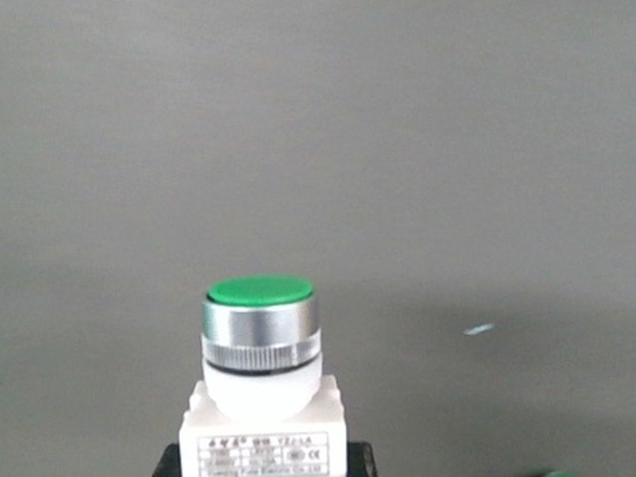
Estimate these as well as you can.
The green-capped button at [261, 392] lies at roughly 13.5 cm from the camera.
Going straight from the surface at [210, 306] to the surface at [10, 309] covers 21.2 cm.
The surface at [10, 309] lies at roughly 30.5 cm from the camera.
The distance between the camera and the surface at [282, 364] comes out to 13.6 cm.
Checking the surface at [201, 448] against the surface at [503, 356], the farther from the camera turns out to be the surface at [503, 356].
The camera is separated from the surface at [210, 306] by 13.9 cm.
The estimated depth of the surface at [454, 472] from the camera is 31.0 cm.
